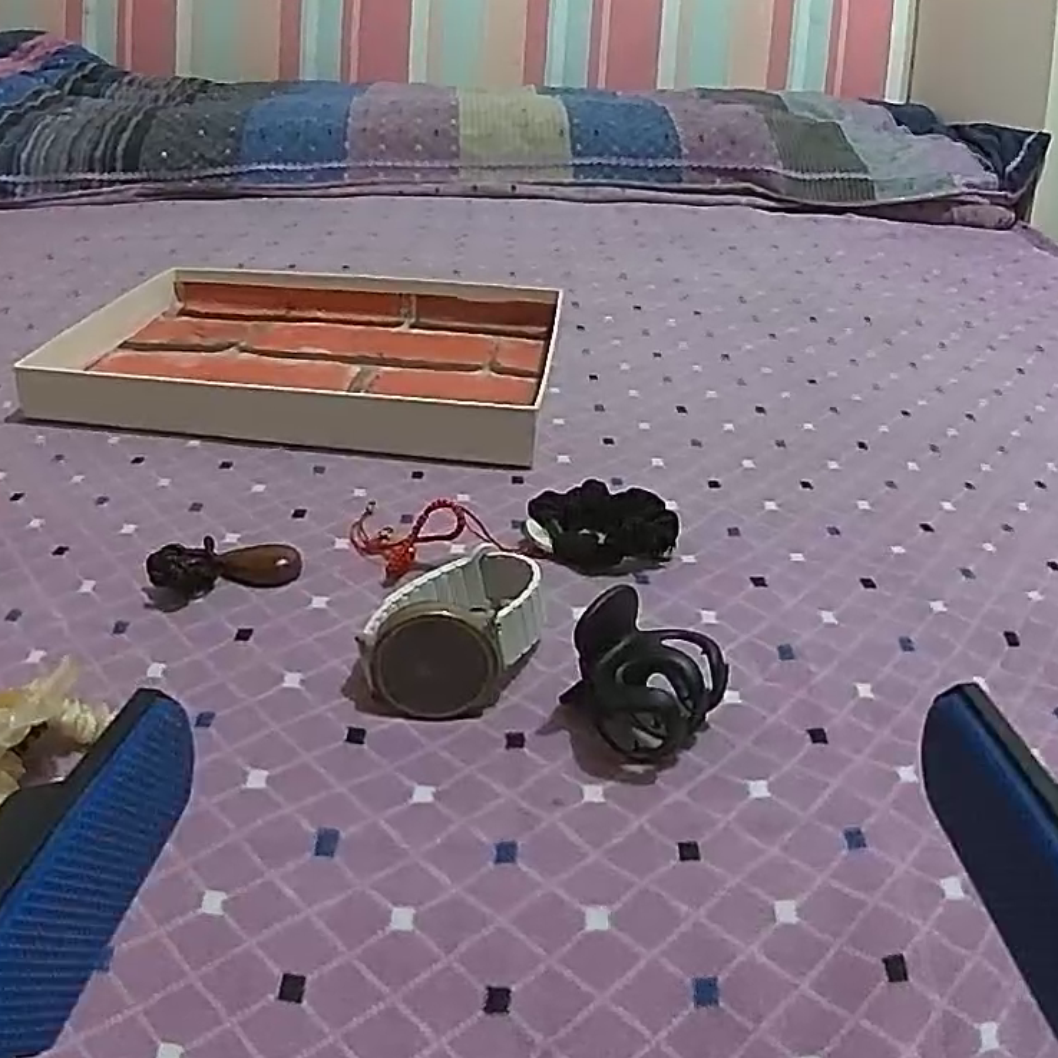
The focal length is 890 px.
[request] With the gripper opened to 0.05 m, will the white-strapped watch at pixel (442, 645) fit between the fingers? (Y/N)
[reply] N
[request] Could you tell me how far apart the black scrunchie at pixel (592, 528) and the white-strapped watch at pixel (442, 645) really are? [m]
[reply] 0.144
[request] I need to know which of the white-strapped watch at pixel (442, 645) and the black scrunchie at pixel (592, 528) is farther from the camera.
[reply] black scrunchie
